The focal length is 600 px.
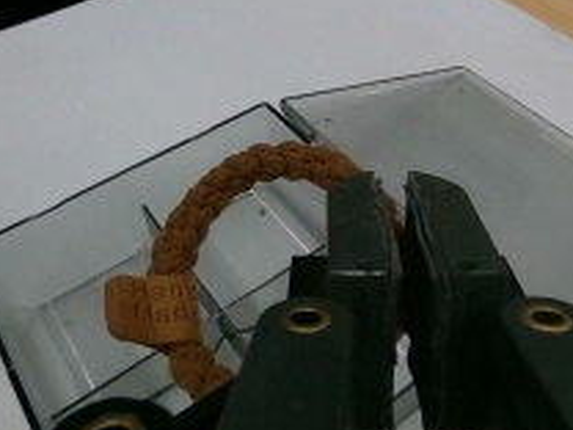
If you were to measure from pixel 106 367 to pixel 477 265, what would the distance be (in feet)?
0.59

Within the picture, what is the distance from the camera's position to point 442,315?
0.07 metres

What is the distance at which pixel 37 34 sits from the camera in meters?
0.36

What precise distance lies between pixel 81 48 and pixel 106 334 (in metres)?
0.19

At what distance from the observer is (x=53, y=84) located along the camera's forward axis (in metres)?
0.33

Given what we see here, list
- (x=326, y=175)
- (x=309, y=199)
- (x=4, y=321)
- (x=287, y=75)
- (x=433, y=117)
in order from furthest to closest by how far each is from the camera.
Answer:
(x=287, y=75) → (x=433, y=117) → (x=309, y=199) → (x=4, y=321) → (x=326, y=175)

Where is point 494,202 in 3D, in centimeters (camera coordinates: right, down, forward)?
(9.2, -0.6, 25.6)

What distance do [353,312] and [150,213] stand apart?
173 mm

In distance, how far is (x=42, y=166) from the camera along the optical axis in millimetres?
293

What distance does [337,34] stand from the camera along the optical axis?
1.132ft

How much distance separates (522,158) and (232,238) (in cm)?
13.8

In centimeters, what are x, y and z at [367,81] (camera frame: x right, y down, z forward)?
(4.4, -7.2, 31.4)

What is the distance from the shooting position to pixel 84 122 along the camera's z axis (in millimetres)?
311

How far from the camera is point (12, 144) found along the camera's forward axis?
30.4cm

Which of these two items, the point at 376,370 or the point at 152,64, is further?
the point at 152,64

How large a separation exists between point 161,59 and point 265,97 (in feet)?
0.23

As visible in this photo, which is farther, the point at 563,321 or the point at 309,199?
the point at 309,199

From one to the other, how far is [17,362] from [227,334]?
6.4 cm

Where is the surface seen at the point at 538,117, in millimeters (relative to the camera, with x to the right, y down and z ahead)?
(125, -49, 285)

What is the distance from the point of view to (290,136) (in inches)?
9.33

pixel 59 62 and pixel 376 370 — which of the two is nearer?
pixel 376 370

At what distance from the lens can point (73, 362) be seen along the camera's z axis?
0.23m

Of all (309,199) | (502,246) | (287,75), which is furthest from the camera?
(287,75)
